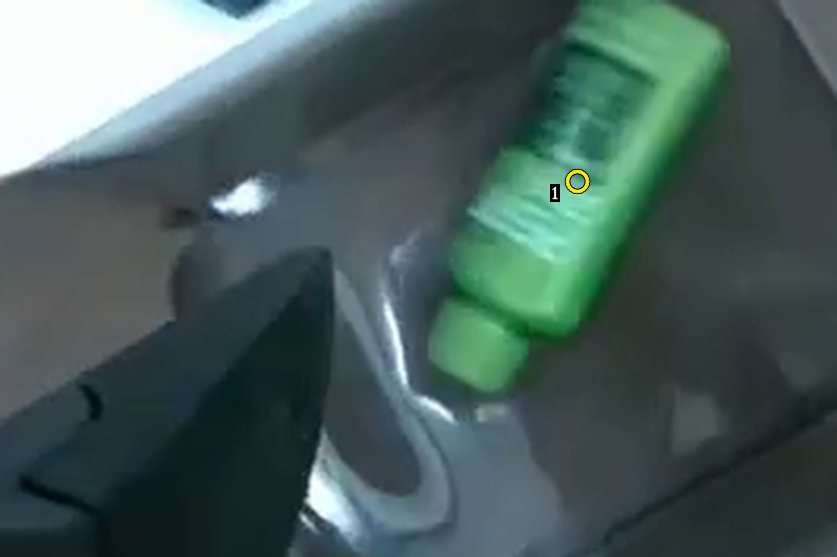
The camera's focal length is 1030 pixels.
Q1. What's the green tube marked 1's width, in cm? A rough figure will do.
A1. 4 centimetres.

